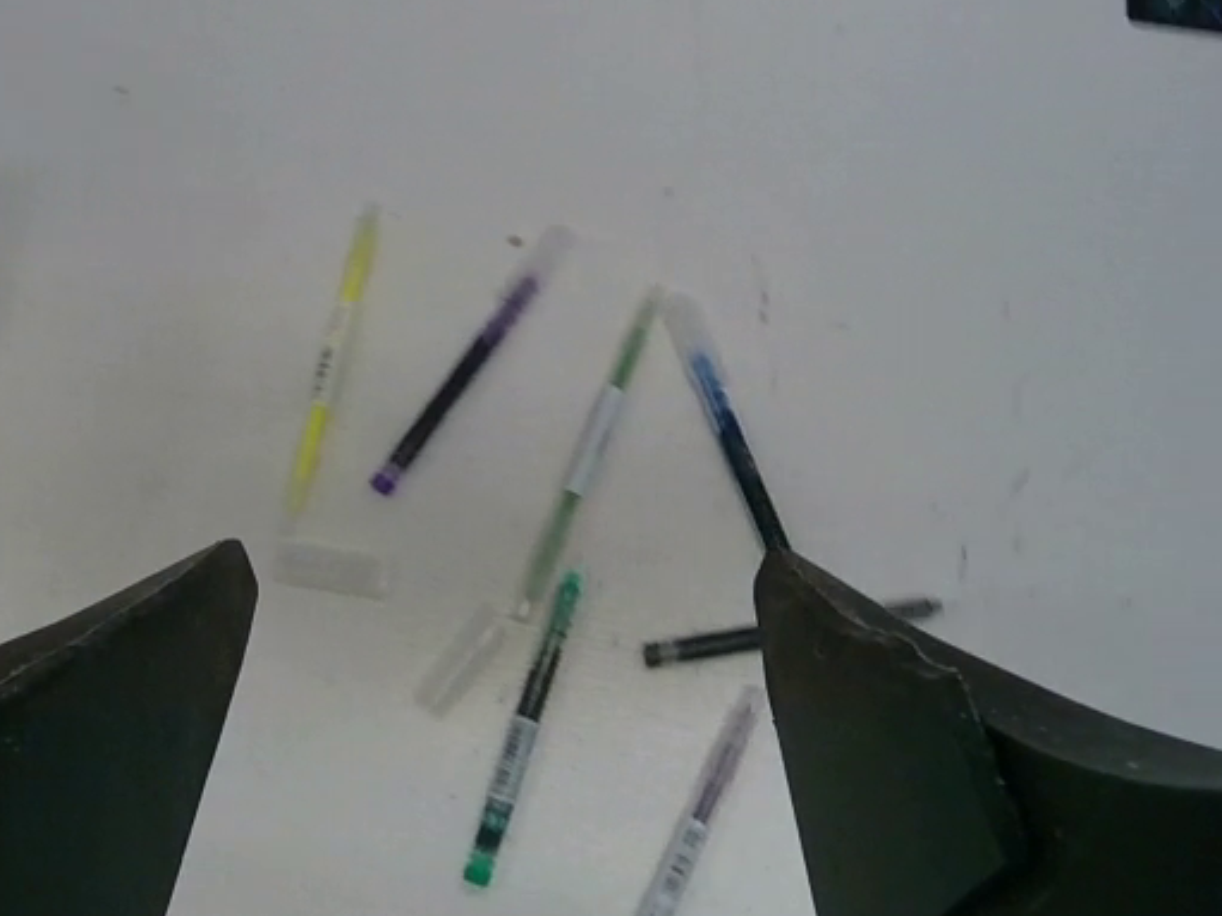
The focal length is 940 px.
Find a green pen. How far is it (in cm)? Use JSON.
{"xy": [522, 735], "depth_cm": 34.2}
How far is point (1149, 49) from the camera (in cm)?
45.3
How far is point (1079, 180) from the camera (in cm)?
42.7
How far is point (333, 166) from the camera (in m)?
0.43
